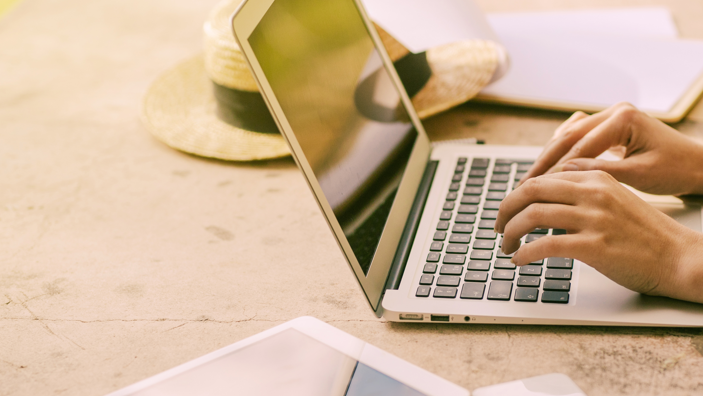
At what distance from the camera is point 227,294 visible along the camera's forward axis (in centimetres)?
89

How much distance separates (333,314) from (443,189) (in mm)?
245

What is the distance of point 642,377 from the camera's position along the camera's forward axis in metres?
0.70

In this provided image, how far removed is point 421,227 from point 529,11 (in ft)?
2.54

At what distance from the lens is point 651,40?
132 centimetres

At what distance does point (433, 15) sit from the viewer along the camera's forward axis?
1255mm

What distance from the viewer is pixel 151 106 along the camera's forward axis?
4.32ft

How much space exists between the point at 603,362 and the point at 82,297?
0.55 meters

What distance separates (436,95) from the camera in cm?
122

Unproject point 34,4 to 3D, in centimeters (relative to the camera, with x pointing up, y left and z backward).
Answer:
(40, 65, -177)

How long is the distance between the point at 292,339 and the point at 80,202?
0.45m

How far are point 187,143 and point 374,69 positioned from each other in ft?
1.09

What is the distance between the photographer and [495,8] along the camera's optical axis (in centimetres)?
157

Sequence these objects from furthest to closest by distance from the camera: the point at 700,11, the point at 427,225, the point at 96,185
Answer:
the point at 700,11
the point at 96,185
the point at 427,225

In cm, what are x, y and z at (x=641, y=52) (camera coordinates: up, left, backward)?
(23, -46, -129)

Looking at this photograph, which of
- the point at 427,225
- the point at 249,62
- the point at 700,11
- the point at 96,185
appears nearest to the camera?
the point at 249,62

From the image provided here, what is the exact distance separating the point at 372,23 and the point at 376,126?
0.17 meters

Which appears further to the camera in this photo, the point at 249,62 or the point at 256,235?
the point at 256,235

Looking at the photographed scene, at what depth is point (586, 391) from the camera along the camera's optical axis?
69 centimetres

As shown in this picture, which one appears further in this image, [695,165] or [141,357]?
[695,165]

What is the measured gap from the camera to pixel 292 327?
2.65 feet

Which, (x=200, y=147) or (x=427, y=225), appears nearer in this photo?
(x=427, y=225)

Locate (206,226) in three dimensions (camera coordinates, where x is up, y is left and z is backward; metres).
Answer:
(-0.04, 0.18, -1.03)
